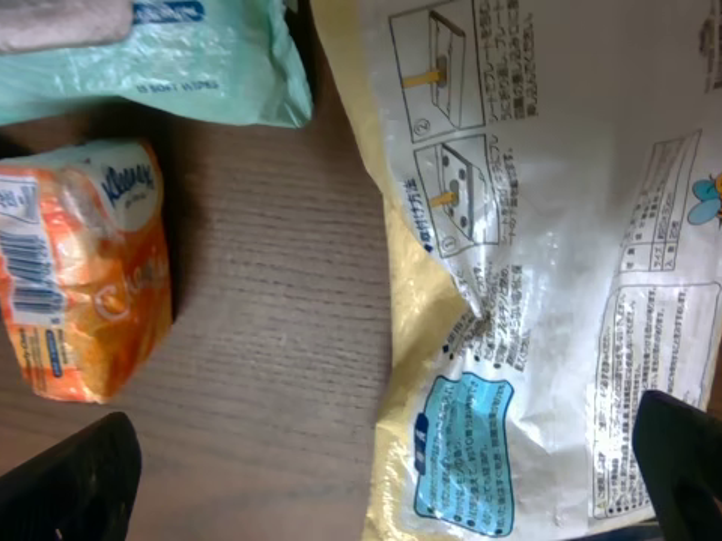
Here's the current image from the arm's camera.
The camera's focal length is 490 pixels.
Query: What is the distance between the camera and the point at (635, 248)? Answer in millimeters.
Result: 136 millimeters
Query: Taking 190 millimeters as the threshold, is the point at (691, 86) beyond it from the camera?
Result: no
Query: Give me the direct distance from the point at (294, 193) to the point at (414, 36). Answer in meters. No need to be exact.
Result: 0.08 meters
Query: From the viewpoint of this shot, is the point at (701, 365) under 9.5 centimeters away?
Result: no
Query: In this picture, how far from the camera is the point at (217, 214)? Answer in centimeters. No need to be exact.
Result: 18 centimeters
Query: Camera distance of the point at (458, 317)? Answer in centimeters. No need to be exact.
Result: 15 centimeters
